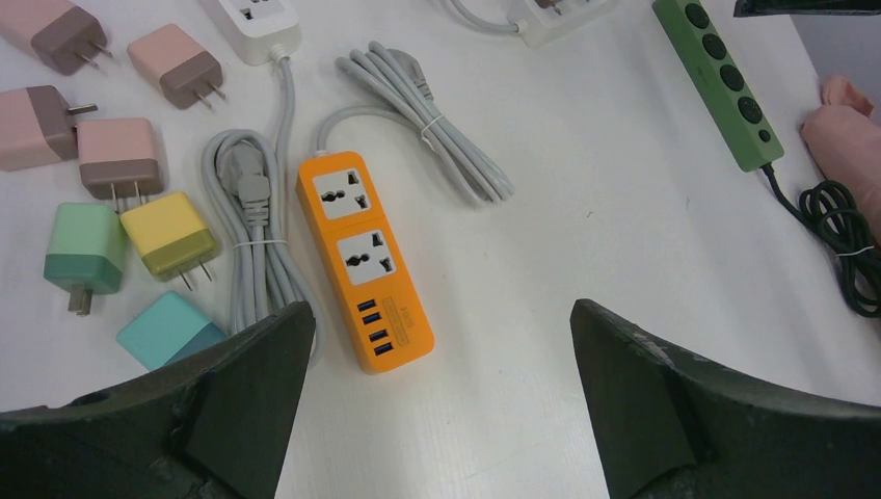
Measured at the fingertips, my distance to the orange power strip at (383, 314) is 16.3 cm.
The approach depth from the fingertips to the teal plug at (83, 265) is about 7.1 cm.
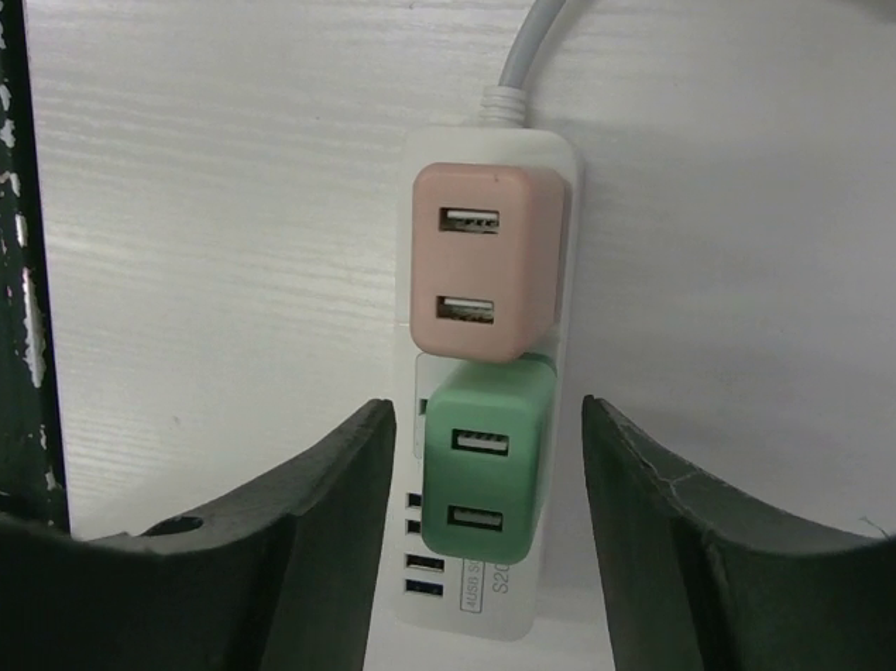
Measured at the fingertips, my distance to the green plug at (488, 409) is 2.0 cm.
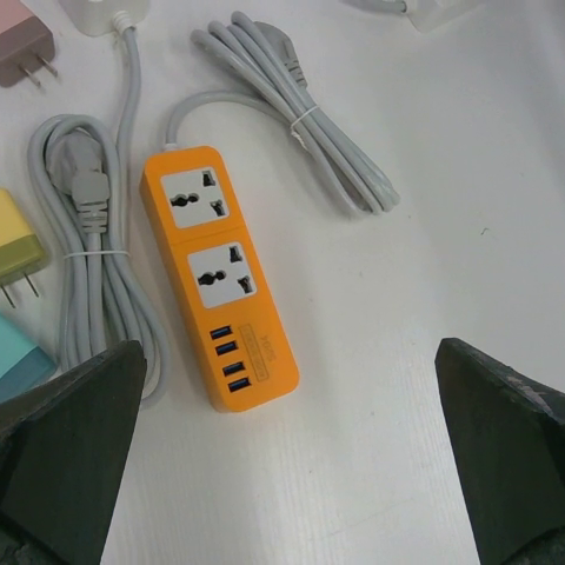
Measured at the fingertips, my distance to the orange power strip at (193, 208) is 17.3 cm.
